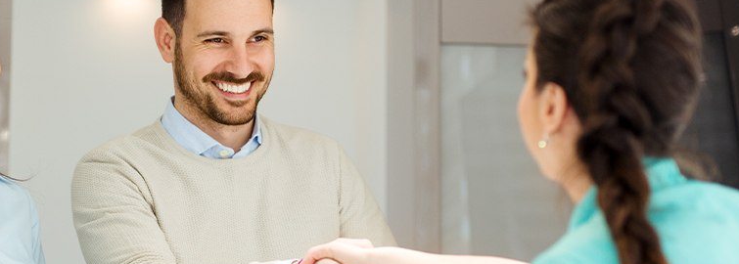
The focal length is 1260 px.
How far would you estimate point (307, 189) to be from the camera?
2.71 m

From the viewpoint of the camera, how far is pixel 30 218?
241 cm

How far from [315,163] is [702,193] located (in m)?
1.79

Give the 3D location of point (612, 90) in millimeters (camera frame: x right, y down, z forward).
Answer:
(194, -33, 1029)

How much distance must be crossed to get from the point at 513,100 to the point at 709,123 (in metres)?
1.09

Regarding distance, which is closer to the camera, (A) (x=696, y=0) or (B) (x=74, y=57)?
(A) (x=696, y=0)

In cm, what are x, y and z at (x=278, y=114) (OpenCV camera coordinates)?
(-29, -5, 398)

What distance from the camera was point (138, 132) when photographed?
2.69m

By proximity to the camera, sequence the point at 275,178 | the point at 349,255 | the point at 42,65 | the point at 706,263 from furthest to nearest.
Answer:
the point at 42,65
the point at 275,178
the point at 349,255
the point at 706,263

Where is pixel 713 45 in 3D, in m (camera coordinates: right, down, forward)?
(0.75, -0.19, 2.84)

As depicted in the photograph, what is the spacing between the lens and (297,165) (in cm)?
275

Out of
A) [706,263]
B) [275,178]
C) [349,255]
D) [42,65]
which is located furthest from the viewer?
[42,65]

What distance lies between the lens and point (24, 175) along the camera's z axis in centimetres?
368

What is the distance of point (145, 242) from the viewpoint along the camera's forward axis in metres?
2.36

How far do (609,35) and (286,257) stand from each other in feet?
5.44

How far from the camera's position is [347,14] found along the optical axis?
4036mm

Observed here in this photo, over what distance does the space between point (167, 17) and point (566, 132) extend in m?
1.86

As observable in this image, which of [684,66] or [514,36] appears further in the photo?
[514,36]

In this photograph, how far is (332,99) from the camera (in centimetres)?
400

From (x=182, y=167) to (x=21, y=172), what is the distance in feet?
4.07

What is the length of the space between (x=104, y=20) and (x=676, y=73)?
2984 mm

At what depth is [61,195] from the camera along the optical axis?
3.73m

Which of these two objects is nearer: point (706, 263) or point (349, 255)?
point (706, 263)
